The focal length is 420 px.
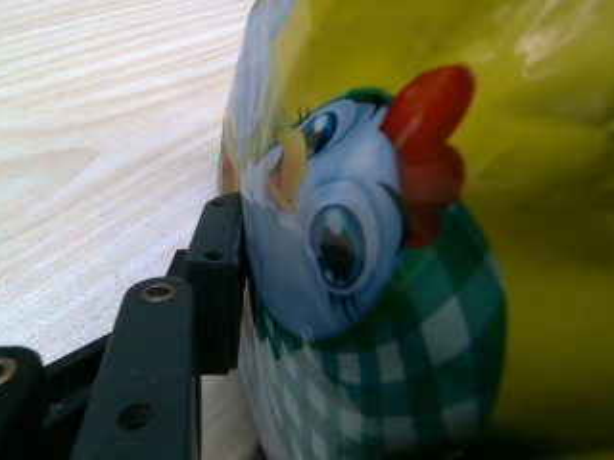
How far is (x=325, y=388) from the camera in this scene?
0.07m

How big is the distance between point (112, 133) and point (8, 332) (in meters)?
0.08

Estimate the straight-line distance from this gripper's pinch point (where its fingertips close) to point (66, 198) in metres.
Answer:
0.09

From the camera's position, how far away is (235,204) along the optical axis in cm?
9.8

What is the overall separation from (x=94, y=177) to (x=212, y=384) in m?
0.08

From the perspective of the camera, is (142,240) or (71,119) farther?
(71,119)

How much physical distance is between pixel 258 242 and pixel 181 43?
16.5 cm

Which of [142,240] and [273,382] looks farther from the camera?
[142,240]

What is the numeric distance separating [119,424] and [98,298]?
79 millimetres

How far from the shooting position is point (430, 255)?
51 millimetres

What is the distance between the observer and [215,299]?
78mm

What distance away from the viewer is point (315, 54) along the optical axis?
0.214 feet

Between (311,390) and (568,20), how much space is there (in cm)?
6.0

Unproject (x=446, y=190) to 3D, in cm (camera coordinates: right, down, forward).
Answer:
(1.6, -0.5, 4.9)

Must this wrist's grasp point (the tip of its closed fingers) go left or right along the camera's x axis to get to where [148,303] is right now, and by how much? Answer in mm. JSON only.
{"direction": "left", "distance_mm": 28}

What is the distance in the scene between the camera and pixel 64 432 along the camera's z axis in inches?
2.35

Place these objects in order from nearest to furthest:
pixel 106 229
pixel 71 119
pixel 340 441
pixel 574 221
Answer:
pixel 574 221
pixel 340 441
pixel 106 229
pixel 71 119

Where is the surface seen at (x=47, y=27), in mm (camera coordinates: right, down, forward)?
(-121, -94, 184)

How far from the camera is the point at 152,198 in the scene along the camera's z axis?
143mm

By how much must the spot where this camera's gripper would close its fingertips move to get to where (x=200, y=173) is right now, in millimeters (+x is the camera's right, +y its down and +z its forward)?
(-42, -24, 44)

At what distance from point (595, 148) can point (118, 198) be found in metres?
0.13

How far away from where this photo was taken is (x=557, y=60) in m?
0.04

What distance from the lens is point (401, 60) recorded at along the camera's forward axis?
54mm

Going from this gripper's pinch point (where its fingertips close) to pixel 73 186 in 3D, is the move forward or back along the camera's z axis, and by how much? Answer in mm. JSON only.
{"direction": "forward", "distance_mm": 25}

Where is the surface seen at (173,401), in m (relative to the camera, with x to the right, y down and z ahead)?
(-0.017, 0.021, 0.051)

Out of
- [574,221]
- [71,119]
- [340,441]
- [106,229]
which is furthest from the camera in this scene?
[71,119]
